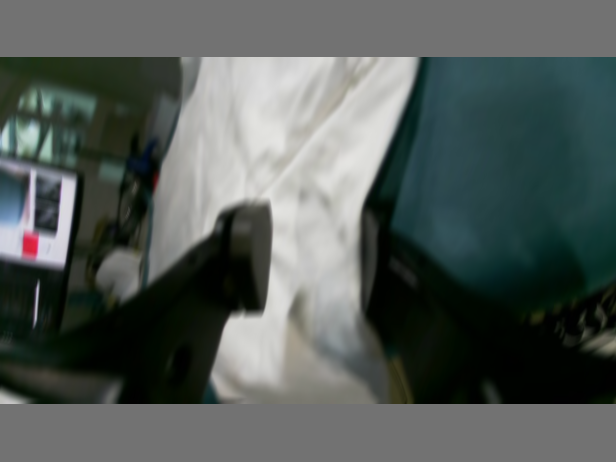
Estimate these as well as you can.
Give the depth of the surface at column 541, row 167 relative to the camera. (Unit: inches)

Roughly 3.7 in

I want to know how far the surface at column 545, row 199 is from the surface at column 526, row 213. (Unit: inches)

Roughly 0.3 in

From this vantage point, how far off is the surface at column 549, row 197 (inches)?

Roughly 3.6 in

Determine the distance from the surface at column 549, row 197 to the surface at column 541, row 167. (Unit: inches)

Roughly 0.4 in

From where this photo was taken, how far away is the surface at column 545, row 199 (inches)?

Roughly 3.6 in

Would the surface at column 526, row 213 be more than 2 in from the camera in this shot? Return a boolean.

True

